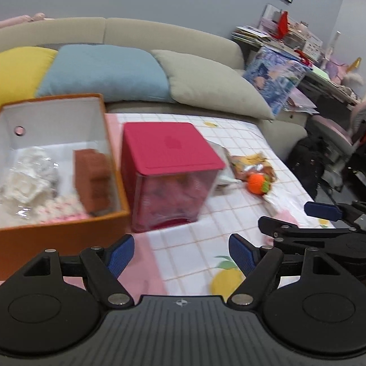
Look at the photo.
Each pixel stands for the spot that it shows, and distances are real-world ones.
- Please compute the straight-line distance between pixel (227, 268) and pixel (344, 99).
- 181.0 centimeters
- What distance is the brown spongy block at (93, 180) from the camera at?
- 22.7 centimeters
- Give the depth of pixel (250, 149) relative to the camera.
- 57.7 centimeters
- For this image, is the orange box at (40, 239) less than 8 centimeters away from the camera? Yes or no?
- No
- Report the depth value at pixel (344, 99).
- 125.9 centimeters
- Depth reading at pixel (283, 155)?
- 98.2 centimeters
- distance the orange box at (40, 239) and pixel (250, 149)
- 55.1 centimeters
